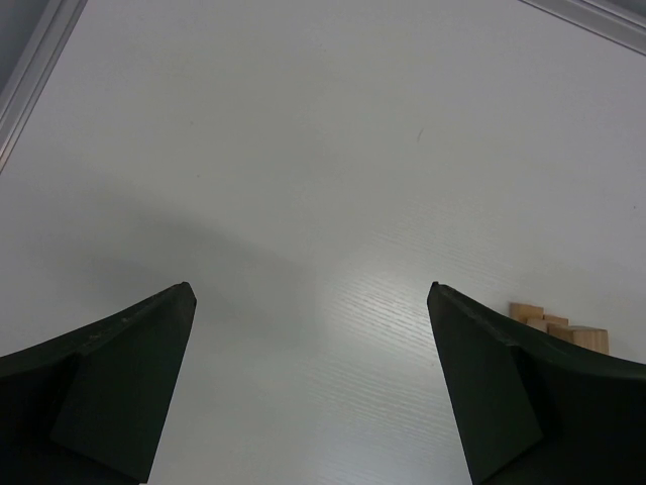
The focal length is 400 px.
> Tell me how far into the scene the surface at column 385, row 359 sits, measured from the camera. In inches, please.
It's about 14.2 inches away.
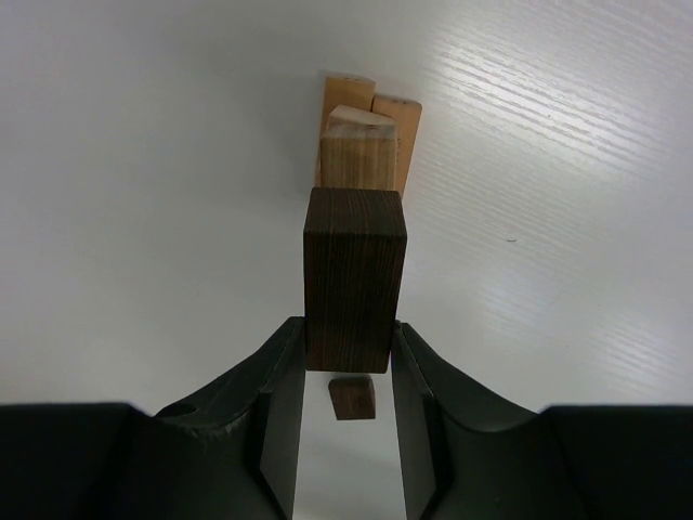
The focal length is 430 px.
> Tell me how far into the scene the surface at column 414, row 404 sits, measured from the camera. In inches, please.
It's about 3.6 inches away.
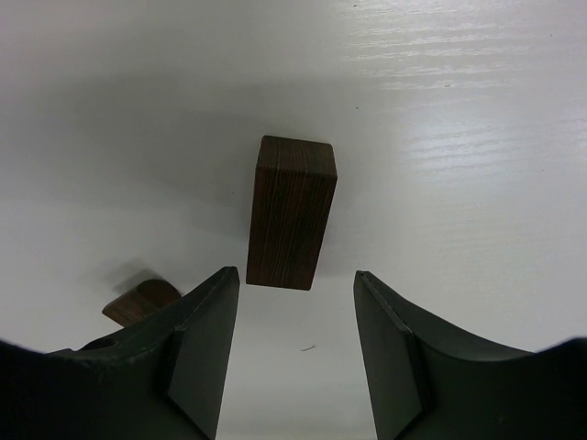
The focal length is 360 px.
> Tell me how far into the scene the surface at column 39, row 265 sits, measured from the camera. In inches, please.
It's about 7.6 inches away.
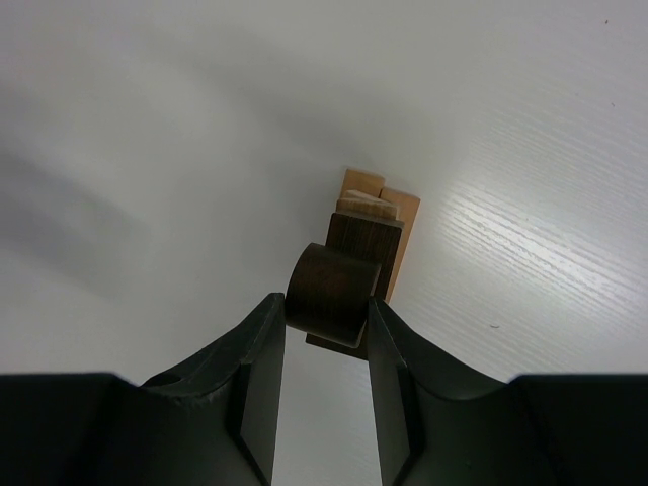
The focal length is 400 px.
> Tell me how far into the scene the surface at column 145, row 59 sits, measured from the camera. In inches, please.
It's about 11.2 inches away.
